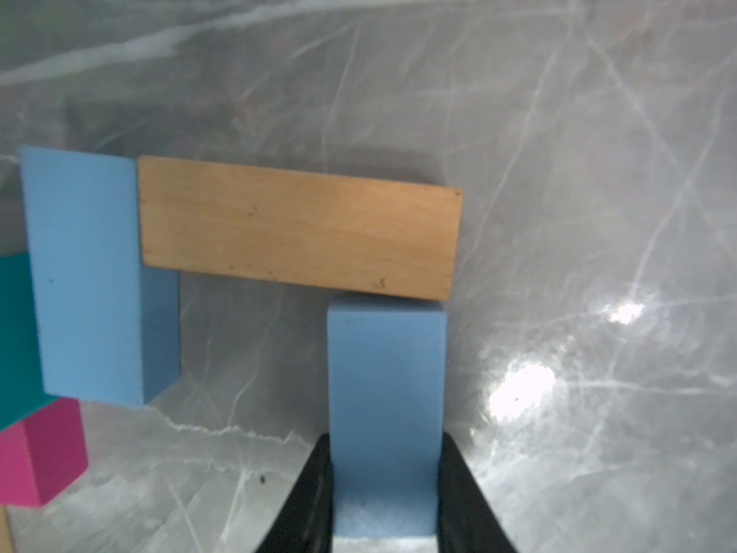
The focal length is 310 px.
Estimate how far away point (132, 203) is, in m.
0.074
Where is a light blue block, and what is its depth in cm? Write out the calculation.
Pixel: (106, 300)
Opposite edges: (91, 154), (118, 404)
Apparent span = sqrt((118 - 91)^2 + (404 - 154)^2) = 251 px
Real span: about 5.9 cm
Depth = focal length * real span / apparent span = 310 * 5.9 / 251 = 7.3 cm
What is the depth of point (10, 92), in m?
0.086
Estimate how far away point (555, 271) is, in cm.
8.5
